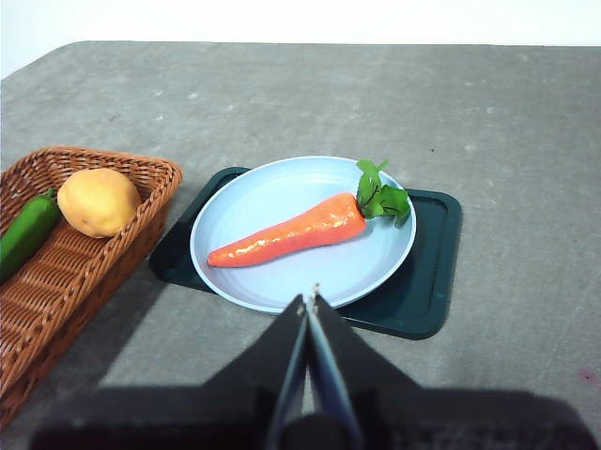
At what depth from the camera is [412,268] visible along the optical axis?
351 mm

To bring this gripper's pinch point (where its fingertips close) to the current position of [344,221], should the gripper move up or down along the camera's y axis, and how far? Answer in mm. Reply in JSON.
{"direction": "up", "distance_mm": 31}

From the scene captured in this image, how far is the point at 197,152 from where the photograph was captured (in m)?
0.53

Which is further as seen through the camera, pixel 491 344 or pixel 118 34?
pixel 118 34

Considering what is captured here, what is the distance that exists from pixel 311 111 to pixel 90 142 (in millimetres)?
302

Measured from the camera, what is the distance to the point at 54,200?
444mm

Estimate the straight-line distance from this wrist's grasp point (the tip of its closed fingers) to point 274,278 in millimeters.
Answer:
235

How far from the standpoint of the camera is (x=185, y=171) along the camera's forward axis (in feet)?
1.64

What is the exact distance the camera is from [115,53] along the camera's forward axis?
0.81 m

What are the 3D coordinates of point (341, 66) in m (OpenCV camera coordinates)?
(0.051, -0.243, 0.653)

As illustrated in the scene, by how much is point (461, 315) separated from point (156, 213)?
0.27 metres

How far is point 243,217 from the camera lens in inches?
16.11

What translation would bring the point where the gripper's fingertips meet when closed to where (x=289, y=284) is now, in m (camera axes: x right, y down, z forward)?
(-0.016, 0.021, 0.227)

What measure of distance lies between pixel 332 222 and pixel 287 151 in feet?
0.58

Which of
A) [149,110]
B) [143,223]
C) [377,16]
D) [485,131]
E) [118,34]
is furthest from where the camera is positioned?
[118,34]

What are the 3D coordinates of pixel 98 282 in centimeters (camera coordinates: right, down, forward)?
(-15.8, 4.4, 32.1)

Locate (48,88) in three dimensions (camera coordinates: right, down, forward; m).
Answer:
(-0.446, -0.233, 0.731)

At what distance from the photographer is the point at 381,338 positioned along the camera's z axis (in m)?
0.32

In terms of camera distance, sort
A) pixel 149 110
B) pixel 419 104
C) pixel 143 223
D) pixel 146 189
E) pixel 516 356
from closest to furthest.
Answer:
pixel 516 356 < pixel 143 223 < pixel 146 189 < pixel 419 104 < pixel 149 110

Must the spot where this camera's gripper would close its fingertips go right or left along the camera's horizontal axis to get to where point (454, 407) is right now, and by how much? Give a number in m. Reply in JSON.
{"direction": "right", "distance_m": 0.018}

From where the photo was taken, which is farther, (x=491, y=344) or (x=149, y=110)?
(x=149, y=110)

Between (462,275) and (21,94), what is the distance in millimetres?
775

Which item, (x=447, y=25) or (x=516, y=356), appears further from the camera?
(x=447, y=25)

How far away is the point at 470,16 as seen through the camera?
2.040 ft

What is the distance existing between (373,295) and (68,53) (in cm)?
83.0

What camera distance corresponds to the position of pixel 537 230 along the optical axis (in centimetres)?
37.1

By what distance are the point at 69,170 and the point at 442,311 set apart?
0.39 m
